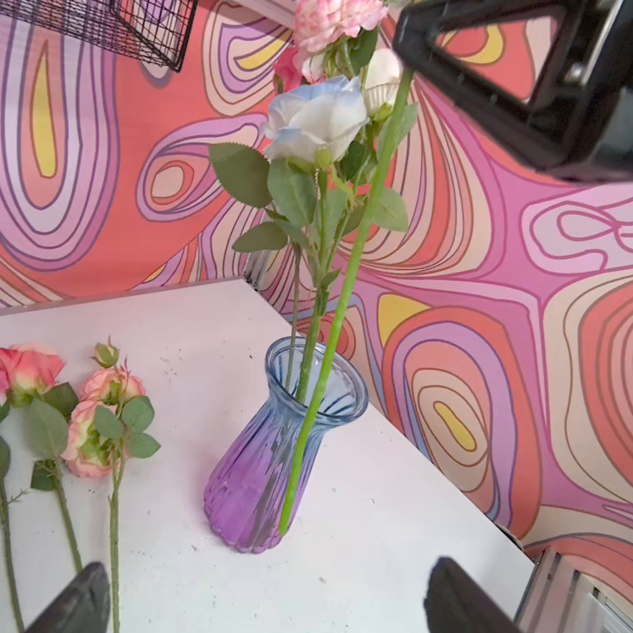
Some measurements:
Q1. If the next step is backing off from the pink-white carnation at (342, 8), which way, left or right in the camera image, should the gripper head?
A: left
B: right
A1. A

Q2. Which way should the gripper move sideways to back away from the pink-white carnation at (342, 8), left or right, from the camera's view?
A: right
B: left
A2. B

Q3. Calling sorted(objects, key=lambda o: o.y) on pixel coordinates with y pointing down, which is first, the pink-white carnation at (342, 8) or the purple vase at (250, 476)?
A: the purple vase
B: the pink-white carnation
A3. B

